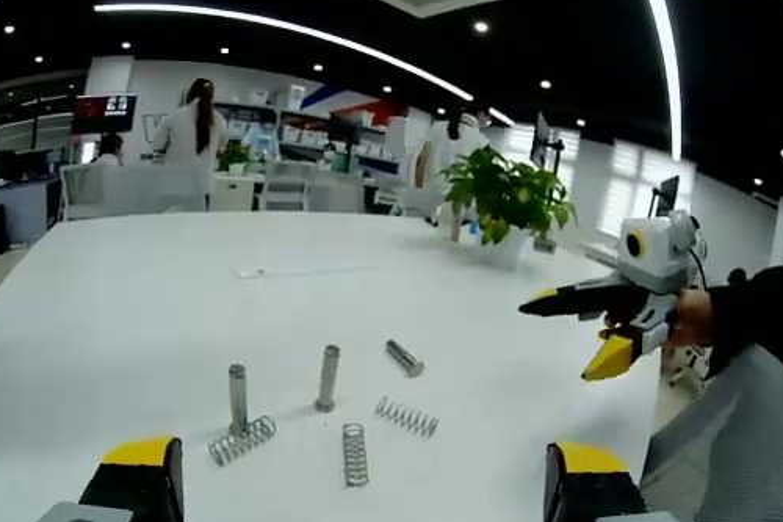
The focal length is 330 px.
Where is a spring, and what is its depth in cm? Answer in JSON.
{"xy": [422, 424], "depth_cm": 26.5}
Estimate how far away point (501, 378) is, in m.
0.351
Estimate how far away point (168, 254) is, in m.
0.549
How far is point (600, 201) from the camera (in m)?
4.305
